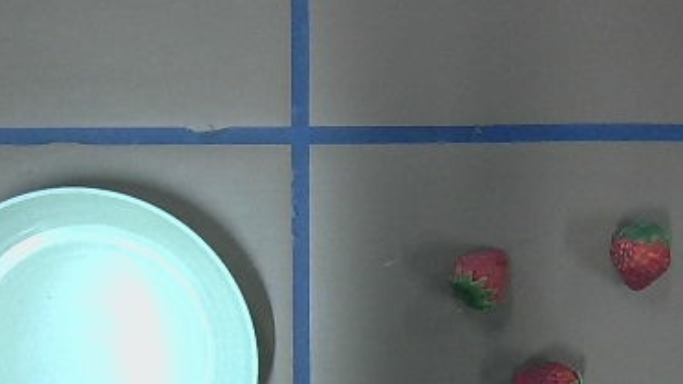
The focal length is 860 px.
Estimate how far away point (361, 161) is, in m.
0.481
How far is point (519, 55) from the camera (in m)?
0.471
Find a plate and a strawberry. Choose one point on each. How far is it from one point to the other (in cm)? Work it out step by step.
Plate: at (75, 320), depth ≈ 49.1 cm
Strawberry: at (641, 245), depth ≈ 46.1 cm
Gap in the image plane ≈ 31.7 cm
Depth gap = 49.1 − 46.1 = 3.0 cm
Straight-line distance = √(gap in the image plane² + depth gap²) = √(31.7² + 3.0²) = 31.8 cm
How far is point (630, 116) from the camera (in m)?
0.477
